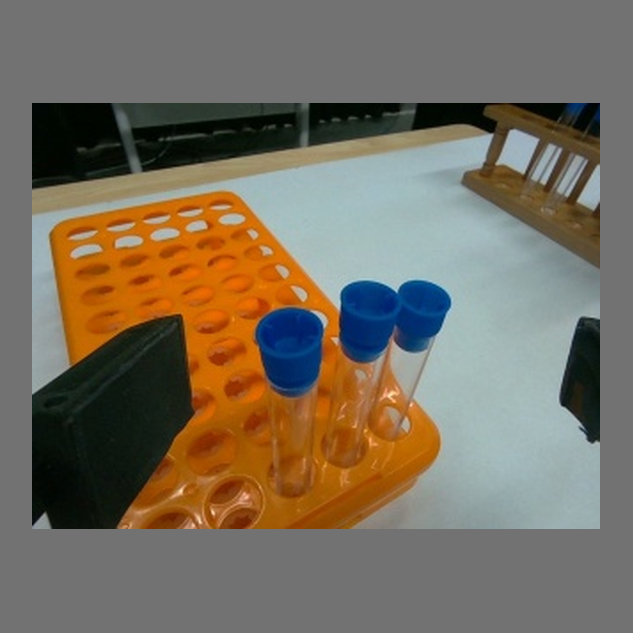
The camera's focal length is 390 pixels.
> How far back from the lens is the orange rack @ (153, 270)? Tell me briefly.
In this image, the depth of the orange rack @ (153, 270) is roughly 227 mm.
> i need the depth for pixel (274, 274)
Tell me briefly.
Pixel (274, 274) sits 232 mm from the camera.
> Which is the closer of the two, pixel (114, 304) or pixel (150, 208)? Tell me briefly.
Between pixel (114, 304) and pixel (150, 208), the one more in the foreground is pixel (114, 304).
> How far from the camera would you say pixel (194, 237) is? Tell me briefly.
In camera coordinates, pixel (194, 237) has a depth of 253 mm.
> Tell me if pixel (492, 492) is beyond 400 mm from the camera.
no
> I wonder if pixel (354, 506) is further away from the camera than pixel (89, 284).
no
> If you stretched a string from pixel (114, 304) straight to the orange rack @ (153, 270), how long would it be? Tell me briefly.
Going straight from pixel (114, 304) to the orange rack @ (153, 270) covers 31 mm.
